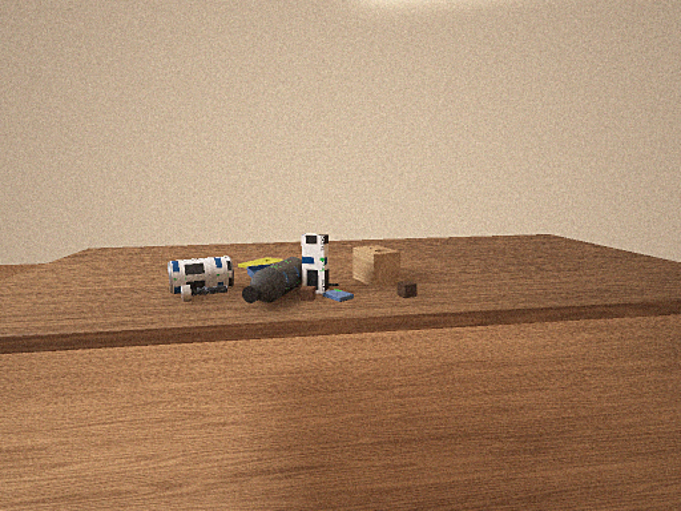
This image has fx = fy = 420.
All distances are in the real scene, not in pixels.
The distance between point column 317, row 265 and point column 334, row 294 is 0.070 meters.
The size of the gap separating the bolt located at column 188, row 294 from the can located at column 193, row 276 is 0.020 meters.
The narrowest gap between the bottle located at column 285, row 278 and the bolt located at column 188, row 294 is 0.059 meters.
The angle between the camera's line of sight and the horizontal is 11°.
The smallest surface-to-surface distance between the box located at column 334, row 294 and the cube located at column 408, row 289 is 0.086 meters.
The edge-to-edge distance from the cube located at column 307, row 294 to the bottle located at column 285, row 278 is 0.023 meters.
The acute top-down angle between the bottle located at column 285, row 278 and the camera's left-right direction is 72°.
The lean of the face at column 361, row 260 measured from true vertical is 0°.
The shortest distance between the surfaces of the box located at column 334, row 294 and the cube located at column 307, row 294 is 0.016 meters.
